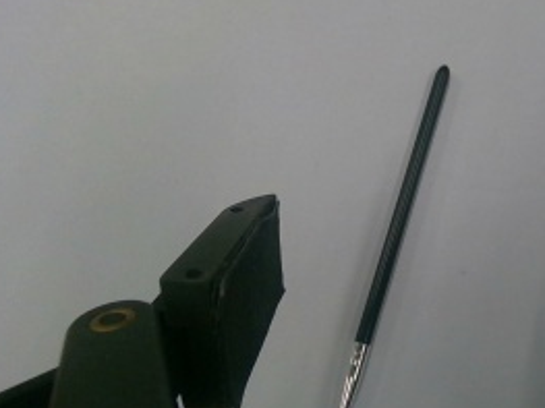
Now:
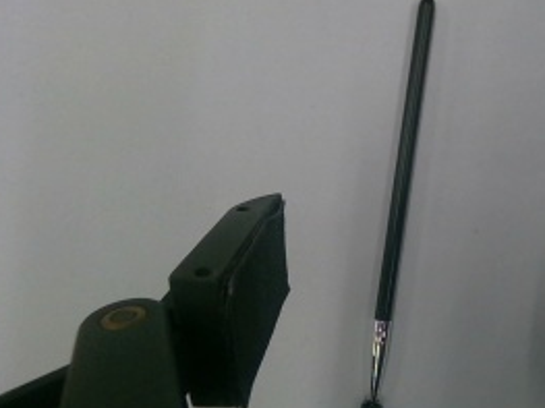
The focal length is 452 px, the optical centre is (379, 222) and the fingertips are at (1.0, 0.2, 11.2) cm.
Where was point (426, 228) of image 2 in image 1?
[417, 259]
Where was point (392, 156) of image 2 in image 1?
[396, 189]
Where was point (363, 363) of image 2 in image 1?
[338, 386]
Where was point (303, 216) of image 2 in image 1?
[301, 237]
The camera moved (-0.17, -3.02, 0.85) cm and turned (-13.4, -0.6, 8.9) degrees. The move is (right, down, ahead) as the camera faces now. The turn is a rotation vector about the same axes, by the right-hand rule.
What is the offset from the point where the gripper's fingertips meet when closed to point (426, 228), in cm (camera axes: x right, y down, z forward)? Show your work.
Match in image 1: (417, 259)
Lens distortion: small
Without the rotation = (417, 259) rotated by (13.4, 0.6, -8.9) degrees = (419, 146)
Parallax in y = 146 - 228 = -82 px
Pixels from centre = 146 - 222 = -76 px
Depth = (focal length · move down - pixels from centre · move ahead) / parallax = (452 · (-3.02) - (-76) · 0.85) / (-82) = (-1365.04 - (-64.6)) / (-82) = -1300.44 / (-82) = 15.9 cm
Right of the camera = (x - centre x) · depth / focal length = (426 - 379) · 15.9 / 452 = 1.7 cm
Down from the camera = (y - centre y) · depth / focal length = (228 - 222) · 15.9 / 452 = 0.2 cm
From the fingertips = (right, down, depth) - fingertips = (1.7, 0.2, 15.9) - (1.0, 0.2, 11.2) = (0.7, 0.0, 4.7) cm
Would the fingertips close on that exact spot? no
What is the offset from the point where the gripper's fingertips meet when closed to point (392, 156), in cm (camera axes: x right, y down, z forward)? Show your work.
Match in image 1: (396, 189)
Lens distortion: small
Without the rotation = (396, 189) rotated by (13.4, 0.6, -8.9) degrees = (388, 76)
Parallax in y = 76 - 156 = -80 px
Pixels from centre = 76 - 222 = -146 px
Depth = (focal length · move down - pixels from centre · move ahead) / parallax = (452 · (-3.02) - (-146) · 0.85) / (-80) = (-1365.04 - (-124.1)) / (-80) = -1240.94 / (-80) = 15.5 cm
Right of the camera = (x - centre x) · depth / focal length = (392 - 379) · 15.5 / 452 = 0.4 cm
Down from the camera = (y - centre y) · depth / focal length = (156 - 222) · 15.5 / 452 = -2.3 cm
From the fingertips = (right, down, depth) - fingertips = (0.4, -2.3, 15.5) - (1.0, 0.2, 11.2) = (-0.6, -2.5, 4.3) cm
Would the fingertips close on that exact spot? no
